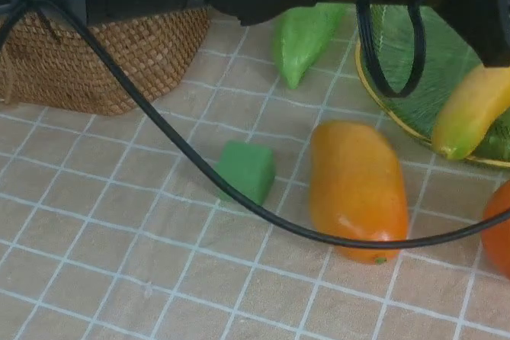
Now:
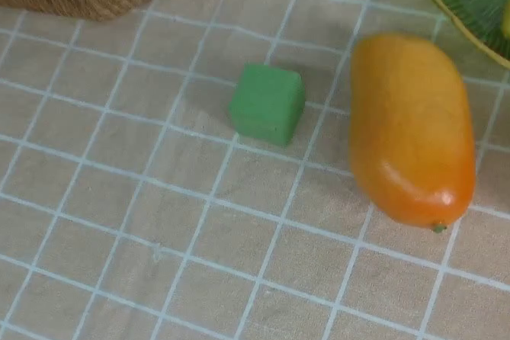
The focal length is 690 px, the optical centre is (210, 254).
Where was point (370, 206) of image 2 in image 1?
[327, 254]
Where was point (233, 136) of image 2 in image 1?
[216, 201]
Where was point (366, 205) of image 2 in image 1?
[324, 253]
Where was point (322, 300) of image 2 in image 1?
[287, 327]
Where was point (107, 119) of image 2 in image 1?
[110, 187]
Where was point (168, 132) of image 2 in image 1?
[161, 197]
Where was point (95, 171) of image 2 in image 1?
[99, 227]
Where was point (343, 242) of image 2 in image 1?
[305, 282]
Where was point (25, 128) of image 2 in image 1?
[41, 194]
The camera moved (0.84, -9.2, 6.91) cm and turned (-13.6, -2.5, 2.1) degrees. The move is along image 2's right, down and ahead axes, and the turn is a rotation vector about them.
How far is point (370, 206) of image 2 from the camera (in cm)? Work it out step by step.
In image 1: (327, 254)
Lens distortion: small
With the camera's turn undone = (327, 254) rotated by (13.6, 2.5, -2.1) degrees = (359, 81)
Parallax in y = 81 − 206 = -125 px
Pixels from centre = 81 − 254 = -173 px
Depth = (focal length × move down − pixels from centre × move ahead) / parallax = (690 × (-9.2) − (-173) × 6.91) / (-125) = (-6348 − (-1195.43)) / (-125) = -5152.57 / (-125) = 41.2 cm
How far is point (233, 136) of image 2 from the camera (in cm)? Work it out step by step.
In image 1: (216, 201)
Lens distortion: small
With the camera's turn undone = (216, 201) rotated by (13.6, 2.5, -2.1) degrees = (242, 29)
Parallax in y = 29 − 136 = -107 px
Pixels from centre = 29 − 254 = -225 px
Depth = (focal length × move down − pixels from centre × move ahead) / parallax = (690 × (-9.2) − (-225) × 6.91) / (-107) = (-6348 − (-1554.75)) / (-107) = -4793.25 / (-107) = 44.8 cm
